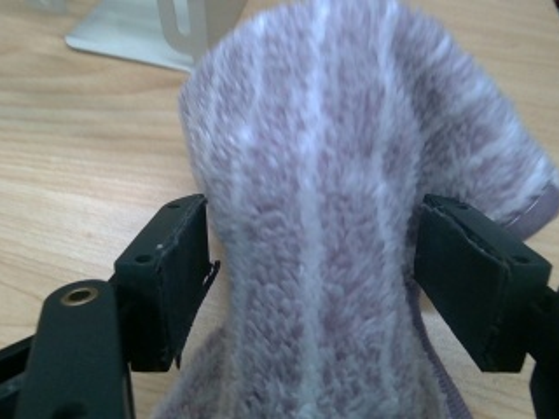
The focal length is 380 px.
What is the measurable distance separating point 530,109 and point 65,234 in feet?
0.794

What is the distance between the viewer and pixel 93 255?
141 millimetres

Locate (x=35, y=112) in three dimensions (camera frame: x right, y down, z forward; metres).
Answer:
(-0.115, -0.046, 0.179)

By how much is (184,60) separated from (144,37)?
3.3 centimetres

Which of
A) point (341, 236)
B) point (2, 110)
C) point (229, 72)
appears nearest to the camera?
point (341, 236)

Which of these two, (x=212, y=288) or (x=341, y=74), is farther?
(x=212, y=288)

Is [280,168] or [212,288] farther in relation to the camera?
[212,288]

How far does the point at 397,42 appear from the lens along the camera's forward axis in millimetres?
81

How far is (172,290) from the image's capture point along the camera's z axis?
0.073m

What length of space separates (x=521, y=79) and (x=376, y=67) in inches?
7.65

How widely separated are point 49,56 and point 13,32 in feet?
0.109

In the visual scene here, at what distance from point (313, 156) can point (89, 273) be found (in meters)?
0.100

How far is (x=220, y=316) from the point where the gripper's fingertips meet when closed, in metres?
0.047

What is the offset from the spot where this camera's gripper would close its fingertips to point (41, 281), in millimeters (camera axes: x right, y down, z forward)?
(-94, 19, 21)

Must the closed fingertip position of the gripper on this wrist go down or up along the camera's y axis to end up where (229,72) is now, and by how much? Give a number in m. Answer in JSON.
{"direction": "up", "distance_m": 0.039}

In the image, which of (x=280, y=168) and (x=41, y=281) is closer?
(x=280, y=168)

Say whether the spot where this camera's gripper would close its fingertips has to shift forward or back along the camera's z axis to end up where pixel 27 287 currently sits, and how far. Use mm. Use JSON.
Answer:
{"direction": "forward", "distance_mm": 20}

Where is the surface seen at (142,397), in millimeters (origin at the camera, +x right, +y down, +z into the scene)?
(-41, 57, 114)

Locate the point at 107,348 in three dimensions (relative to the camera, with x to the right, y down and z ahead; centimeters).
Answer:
(-2.5, 2.0, 5.5)

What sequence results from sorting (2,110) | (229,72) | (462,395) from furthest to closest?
1. (2,110)
2. (462,395)
3. (229,72)

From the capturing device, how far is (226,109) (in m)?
0.091

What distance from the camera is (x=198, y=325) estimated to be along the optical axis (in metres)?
0.129

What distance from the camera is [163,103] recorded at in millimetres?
189

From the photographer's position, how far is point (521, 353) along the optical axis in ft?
0.222

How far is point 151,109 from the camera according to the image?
0.186 meters

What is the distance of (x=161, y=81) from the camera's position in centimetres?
19.9

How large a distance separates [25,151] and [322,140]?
5.80 inches
